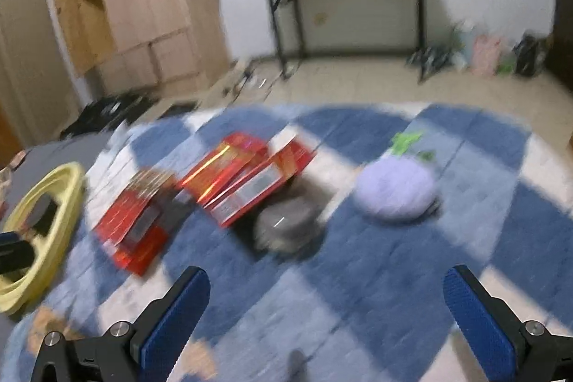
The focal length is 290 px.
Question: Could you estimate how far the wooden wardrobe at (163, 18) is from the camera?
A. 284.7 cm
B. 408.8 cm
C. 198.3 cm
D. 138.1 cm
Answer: D. 138.1 cm

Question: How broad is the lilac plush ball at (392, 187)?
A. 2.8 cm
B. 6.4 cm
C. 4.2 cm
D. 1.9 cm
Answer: B. 6.4 cm

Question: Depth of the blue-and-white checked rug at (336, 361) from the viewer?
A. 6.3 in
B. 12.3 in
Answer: A. 6.3 in

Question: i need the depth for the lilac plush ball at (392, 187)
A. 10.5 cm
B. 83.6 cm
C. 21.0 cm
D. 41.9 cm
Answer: C. 21.0 cm

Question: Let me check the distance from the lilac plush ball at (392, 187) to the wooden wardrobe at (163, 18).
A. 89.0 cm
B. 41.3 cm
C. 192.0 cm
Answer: C. 192.0 cm

